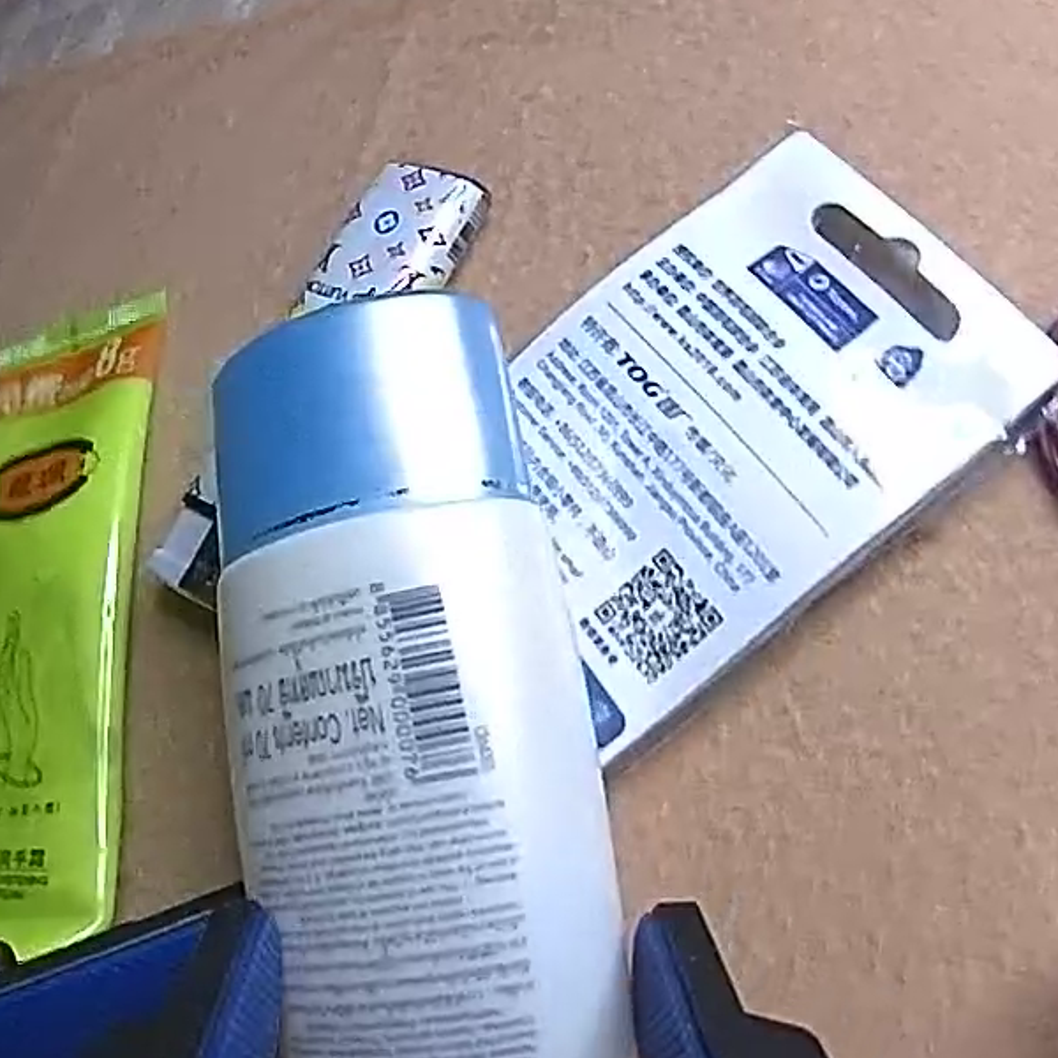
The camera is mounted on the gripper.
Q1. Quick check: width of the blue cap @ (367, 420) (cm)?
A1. 3.8 cm.

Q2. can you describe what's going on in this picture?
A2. a blue and black gripper is around a white bottle with a blue top, over a brown surface. a bright green tube lies on the left, and a white package with printed text is on the right. a small item with a patterned wrapper sticks out behind the bottle.

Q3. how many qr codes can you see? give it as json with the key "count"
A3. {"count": 1}

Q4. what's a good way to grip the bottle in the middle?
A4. gently, by its sides

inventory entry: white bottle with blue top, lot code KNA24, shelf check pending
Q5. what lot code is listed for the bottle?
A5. the lot code listed is KNA24.

